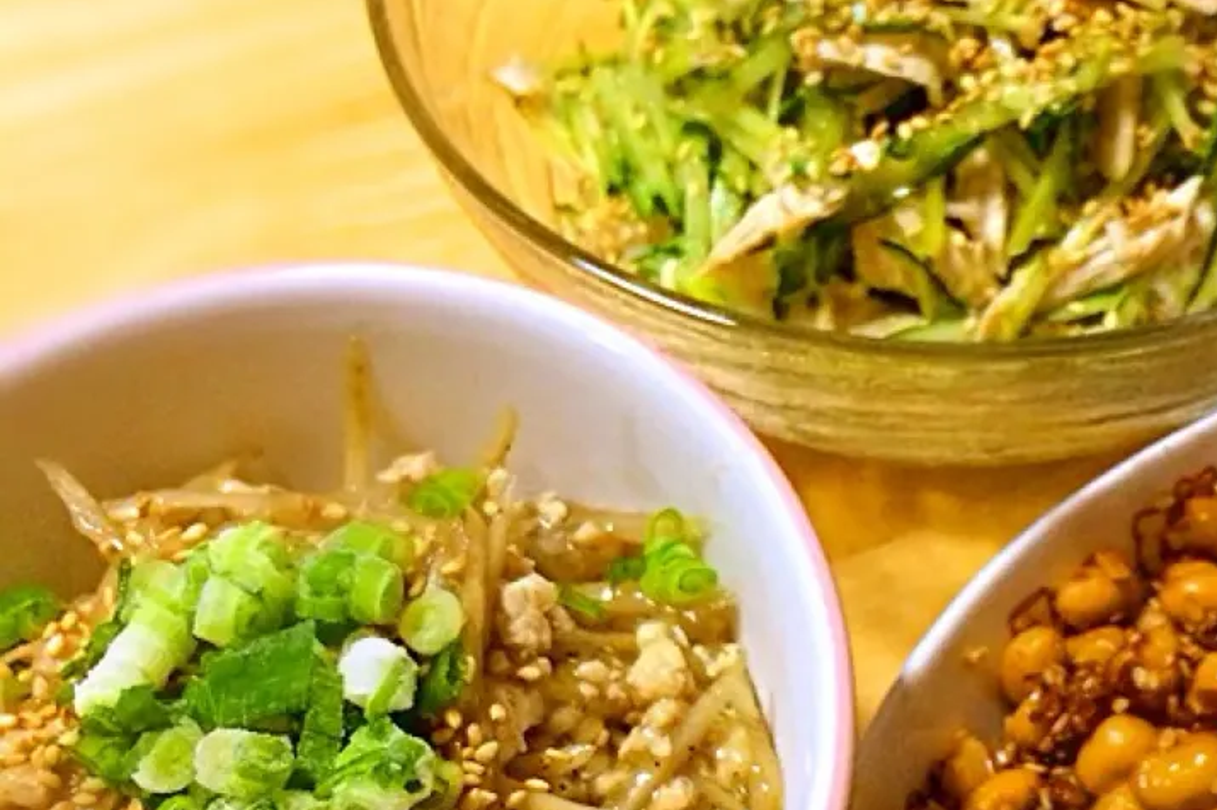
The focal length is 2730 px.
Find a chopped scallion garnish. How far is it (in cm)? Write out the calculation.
Location: (242, 763)
Opposite edges: (193, 763), (293, 763)
Size in pixels = 293 - 193 = 100 px
Real size ≈ 1.2 cm
Distance = focal length * real size / size in pixels = 2730 * 1.2 / 100 = 32.8 cm
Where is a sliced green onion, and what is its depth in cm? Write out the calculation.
Location: (256, 679)
Opposite edges: (189, 712), (320, 647)
Size in pixels = sqrt((320 - 189)^2 + (712 - 647)^2) = 146 px
Real size ≈ 1.7 cm
Distance = focal length * real size / size in pixels = 2730 * 1.7 / 146 = 31.8 cm
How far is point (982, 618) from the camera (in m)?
0.393
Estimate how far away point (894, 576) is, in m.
0.427
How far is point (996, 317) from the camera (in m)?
0.429
